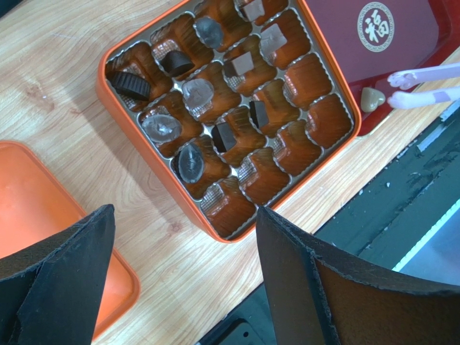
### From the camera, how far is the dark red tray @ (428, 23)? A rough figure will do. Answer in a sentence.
It's 38 cm away.

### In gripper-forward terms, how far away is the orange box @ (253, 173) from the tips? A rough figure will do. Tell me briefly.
Looks like 12 cm.

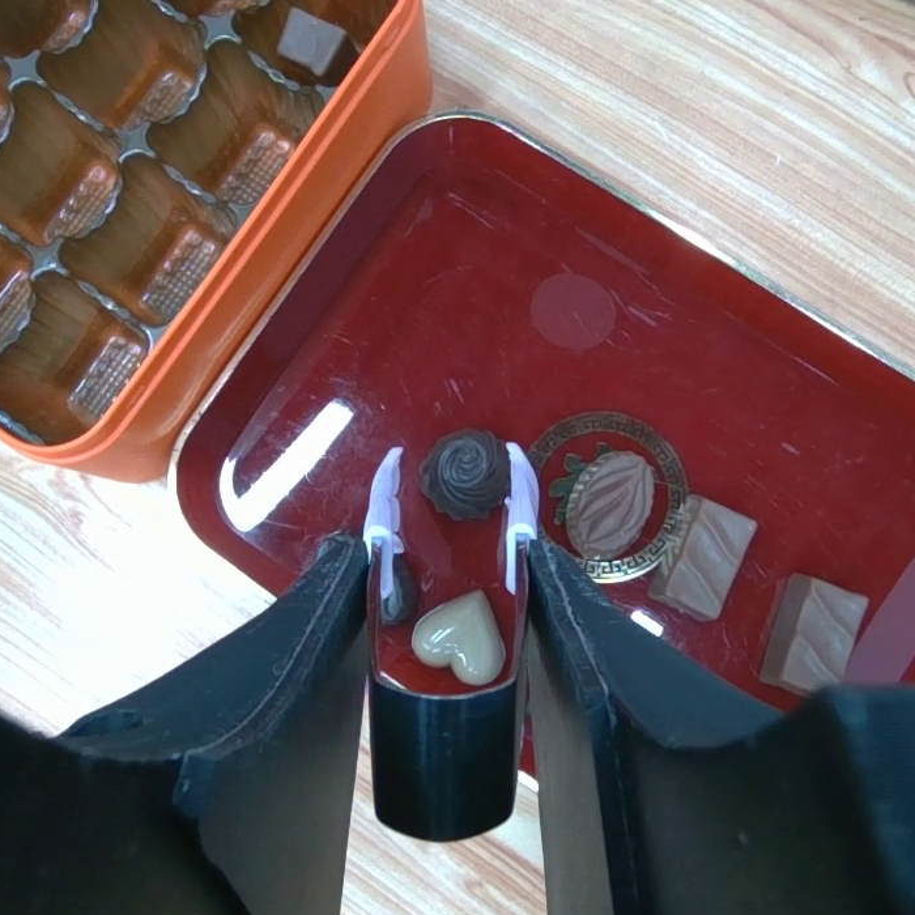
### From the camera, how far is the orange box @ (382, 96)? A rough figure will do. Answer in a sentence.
It's 25 cm away.

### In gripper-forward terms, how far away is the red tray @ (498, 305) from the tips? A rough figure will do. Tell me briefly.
Looks like 14 cm.

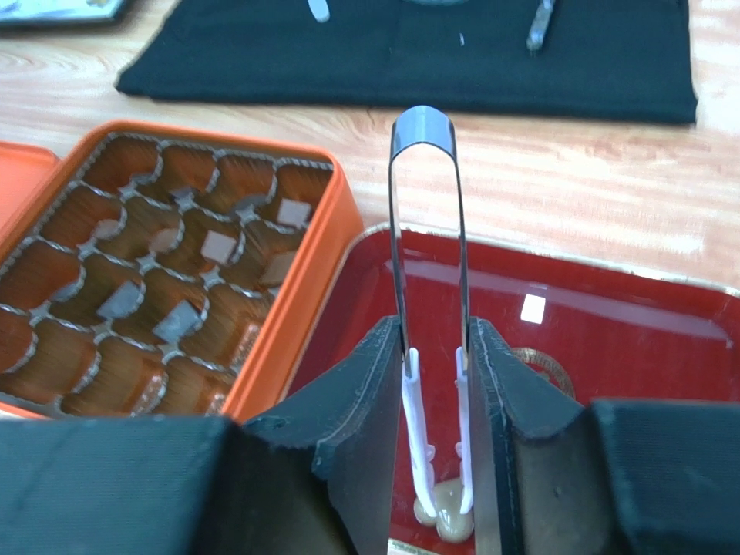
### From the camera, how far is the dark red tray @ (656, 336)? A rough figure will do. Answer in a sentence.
It's 27 cm away.

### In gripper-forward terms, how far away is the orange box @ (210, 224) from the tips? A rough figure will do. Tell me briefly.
Looks like 13 cm.

